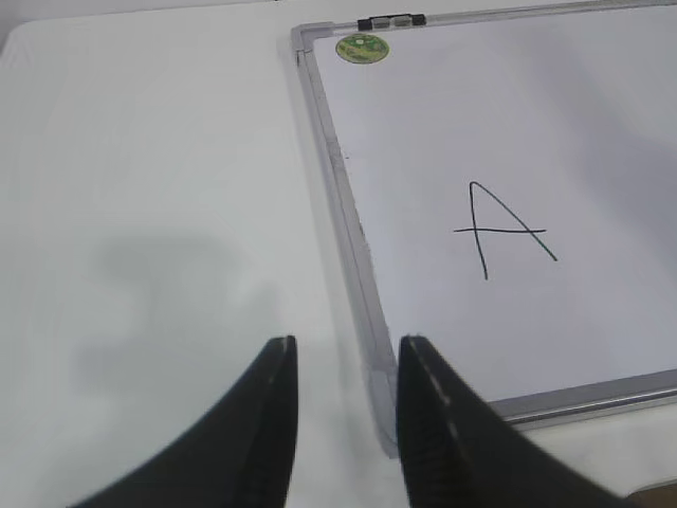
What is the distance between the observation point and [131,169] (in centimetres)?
45.2

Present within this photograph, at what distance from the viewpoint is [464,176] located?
442 millimetres

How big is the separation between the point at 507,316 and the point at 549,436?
0.08 m

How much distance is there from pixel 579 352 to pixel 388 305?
127 mm

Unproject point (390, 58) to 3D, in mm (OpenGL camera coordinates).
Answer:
(55, 187, -548)

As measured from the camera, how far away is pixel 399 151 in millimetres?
460

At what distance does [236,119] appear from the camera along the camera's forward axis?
49.6cm

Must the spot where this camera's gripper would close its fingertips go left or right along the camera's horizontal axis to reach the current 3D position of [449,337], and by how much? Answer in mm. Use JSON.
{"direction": "right", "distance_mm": 71}

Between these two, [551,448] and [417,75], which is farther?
[417,75]

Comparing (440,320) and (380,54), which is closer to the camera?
(440,320)

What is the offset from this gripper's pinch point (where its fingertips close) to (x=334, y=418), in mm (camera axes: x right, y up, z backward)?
(-5, -76, -200)

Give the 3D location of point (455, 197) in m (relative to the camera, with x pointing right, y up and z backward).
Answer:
(0.096, 0.032, -0.426)

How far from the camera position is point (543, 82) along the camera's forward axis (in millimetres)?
525

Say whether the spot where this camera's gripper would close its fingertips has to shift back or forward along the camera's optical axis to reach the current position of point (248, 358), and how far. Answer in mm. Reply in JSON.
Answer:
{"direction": "forward", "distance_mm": 225}

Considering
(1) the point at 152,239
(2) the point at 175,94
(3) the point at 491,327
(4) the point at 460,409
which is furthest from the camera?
(2) the point at 175,94

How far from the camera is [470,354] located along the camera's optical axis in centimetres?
34.1

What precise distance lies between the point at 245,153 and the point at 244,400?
0.40 metres

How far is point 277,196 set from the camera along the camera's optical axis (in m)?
0.43

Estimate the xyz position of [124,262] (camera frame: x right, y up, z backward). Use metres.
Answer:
(-0.160, -0.020, -0.391)

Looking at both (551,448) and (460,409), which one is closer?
(460,409)

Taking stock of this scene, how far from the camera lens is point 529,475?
0.223 feet

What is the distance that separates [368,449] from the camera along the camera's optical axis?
31.0 centimetres

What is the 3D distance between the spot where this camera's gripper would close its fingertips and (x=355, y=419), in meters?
0.21

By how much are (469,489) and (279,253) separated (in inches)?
13.33

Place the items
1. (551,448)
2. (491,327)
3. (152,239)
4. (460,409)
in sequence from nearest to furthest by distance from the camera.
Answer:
1. (460,409)
2. (551,448)
3. (491,327)
4. (152,239)

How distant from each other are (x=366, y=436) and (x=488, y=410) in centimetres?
24.5

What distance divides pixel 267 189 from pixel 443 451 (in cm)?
37.6
